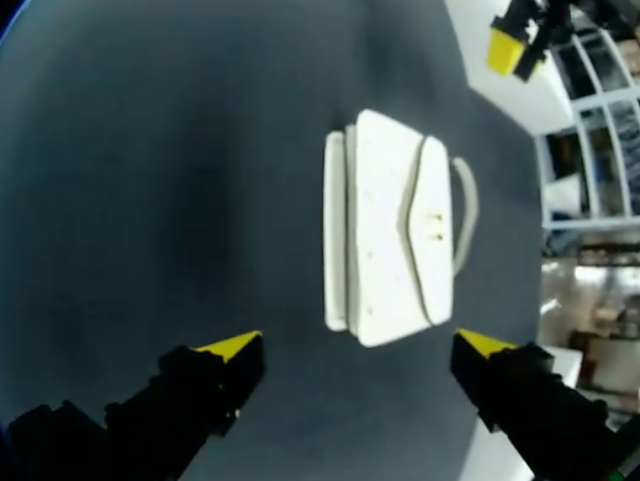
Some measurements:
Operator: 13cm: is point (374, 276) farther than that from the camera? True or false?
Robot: True.
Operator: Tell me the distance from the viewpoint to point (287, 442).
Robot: 22.6cm.
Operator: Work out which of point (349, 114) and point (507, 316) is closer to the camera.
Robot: Point (349, 114).
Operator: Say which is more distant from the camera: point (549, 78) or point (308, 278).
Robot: Point (549, 78).
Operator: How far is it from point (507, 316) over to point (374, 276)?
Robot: 38.8cm.
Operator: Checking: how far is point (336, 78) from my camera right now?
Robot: 26.4cm.
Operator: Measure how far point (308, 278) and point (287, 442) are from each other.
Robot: 18.9cm.
